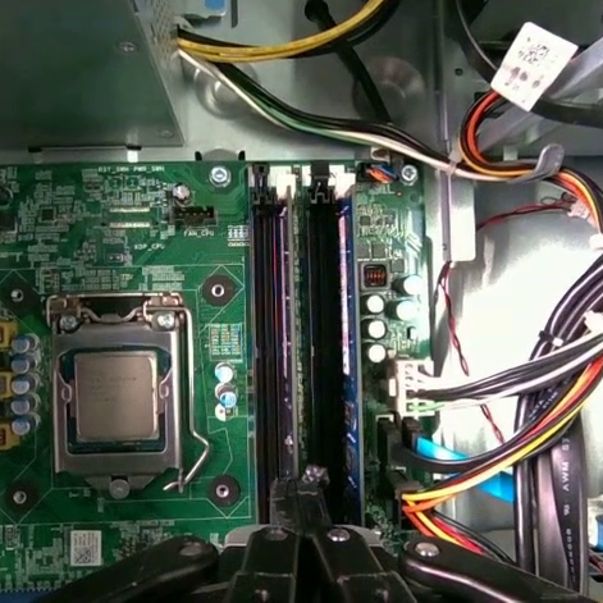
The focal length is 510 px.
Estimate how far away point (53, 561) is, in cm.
18.7
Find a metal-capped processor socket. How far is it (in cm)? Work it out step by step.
Location: (117, 382)
Edges: (115, 353), (117, 441)
Size in pixels = √((117 − 115)² + (441 − 353)²) = 88 px
Real size ≈ 3.2 cm
Depth = focal length × real size ÷ size in pixels = 510 × 3.2 ÷ 88 = 18.5 cm
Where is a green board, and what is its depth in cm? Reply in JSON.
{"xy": [96, 231], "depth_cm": 19.1}
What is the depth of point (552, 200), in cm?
21.3
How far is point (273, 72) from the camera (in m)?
0.21
